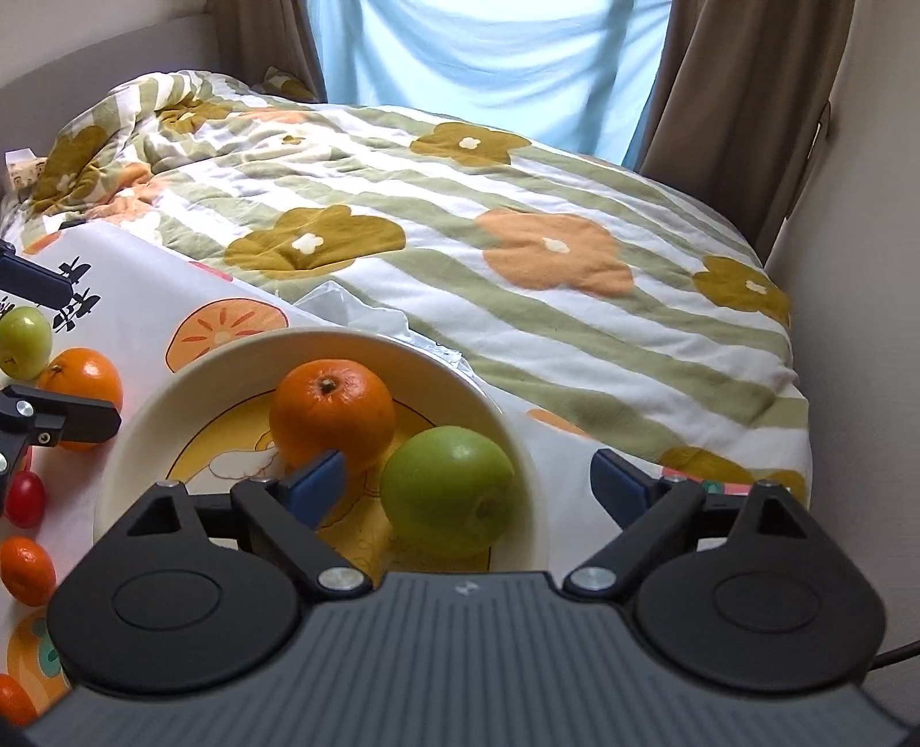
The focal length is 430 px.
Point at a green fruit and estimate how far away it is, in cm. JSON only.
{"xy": [445, 483], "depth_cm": 14.8}
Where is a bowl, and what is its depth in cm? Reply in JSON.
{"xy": [199, 431], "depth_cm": 19.3}
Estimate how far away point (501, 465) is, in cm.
15.5
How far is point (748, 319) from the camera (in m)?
0.61
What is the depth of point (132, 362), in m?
0.23
